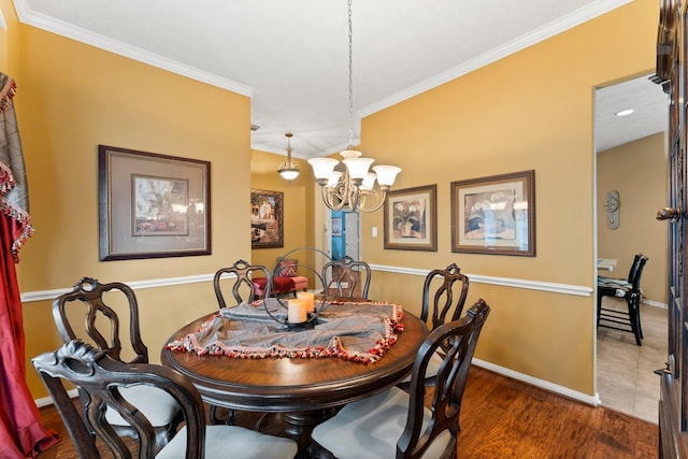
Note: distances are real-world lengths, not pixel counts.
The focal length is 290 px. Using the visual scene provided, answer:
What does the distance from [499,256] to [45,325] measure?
11.9 ft

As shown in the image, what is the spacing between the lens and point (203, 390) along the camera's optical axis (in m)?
1.07

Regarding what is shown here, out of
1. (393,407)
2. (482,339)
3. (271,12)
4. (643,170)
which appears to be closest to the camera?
(393,407)

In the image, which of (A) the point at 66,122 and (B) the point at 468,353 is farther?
(A) the point at 66,122

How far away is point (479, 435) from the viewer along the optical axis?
1.85 meters

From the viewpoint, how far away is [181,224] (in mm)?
2791

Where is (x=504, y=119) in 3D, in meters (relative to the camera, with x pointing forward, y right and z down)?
(2.58, 1.41, -0.96)

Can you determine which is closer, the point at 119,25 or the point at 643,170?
the point at 119,25

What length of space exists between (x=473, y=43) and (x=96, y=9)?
9.43 ft

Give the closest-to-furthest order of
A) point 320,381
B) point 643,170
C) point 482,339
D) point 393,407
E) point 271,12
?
1. point 320,381
2. point 393,407
3. point 271,12
4. point 482,339
5. point 643,170

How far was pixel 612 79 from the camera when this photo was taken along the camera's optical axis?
203cm

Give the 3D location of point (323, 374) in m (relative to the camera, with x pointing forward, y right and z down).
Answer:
(1.12, -0.08, 0.55)

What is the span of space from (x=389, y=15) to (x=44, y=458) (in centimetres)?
356

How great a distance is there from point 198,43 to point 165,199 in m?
1.37

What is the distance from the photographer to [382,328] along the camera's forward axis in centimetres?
152

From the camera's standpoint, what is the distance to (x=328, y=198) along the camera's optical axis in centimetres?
239

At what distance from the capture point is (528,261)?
244 centimetres

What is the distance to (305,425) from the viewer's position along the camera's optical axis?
1.63 metres

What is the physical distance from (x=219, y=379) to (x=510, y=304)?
2.39 m

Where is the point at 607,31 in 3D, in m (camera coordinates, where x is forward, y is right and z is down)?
(2.05, 1.83, -1.37)

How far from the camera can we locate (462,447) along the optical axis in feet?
5.74

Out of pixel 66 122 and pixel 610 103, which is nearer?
pixel 66 122

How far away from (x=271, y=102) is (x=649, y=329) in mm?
5529
